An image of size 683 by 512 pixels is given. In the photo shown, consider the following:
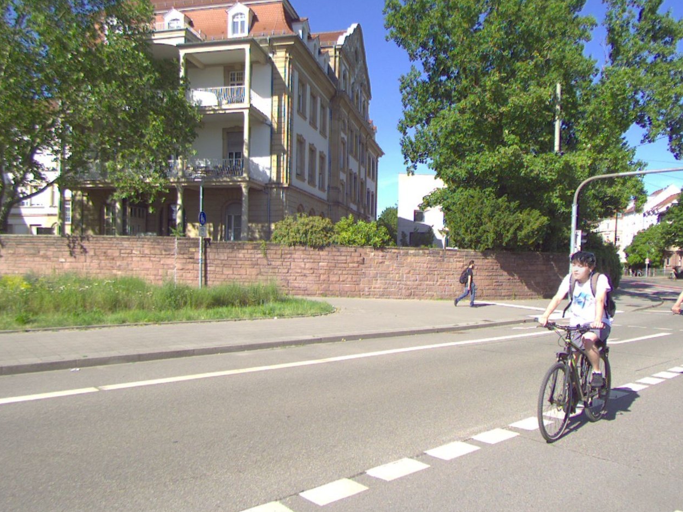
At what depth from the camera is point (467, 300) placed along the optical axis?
23939 mm

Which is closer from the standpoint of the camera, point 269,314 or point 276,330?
point 276,330

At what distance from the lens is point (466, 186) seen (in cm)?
2760

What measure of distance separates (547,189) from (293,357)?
65.2 ft

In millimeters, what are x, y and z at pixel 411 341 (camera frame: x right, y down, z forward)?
(1514, 1787, 11784)

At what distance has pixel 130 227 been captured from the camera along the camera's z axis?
116ft

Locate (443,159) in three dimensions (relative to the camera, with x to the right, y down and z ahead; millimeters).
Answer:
(5130, -4663, 27688)

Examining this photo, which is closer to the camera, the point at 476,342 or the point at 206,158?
the point at 476,342

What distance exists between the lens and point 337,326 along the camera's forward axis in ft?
42.8

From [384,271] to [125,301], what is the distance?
42.0 feet

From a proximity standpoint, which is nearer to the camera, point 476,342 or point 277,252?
point 476,342

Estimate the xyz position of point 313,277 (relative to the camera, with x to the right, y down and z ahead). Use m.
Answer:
(-1.23, 0.88, 23.38)

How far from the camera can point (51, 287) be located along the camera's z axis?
12.8 m

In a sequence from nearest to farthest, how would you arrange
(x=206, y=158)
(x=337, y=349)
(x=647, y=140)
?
(x=337, y=349)
(x=647, y=140)
(x=206, y=158)

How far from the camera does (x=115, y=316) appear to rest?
39.0 ft

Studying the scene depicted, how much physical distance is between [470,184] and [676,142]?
8.85 m

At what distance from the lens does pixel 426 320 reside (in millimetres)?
15279

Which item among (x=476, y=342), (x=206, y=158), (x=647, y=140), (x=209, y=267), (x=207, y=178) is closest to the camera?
(x=476, y=342)

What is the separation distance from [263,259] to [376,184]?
4931cm

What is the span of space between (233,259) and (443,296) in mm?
9557

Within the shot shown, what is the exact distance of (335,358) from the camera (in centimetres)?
932

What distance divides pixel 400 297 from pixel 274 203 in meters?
14.2

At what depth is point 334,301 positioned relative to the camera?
20214mm
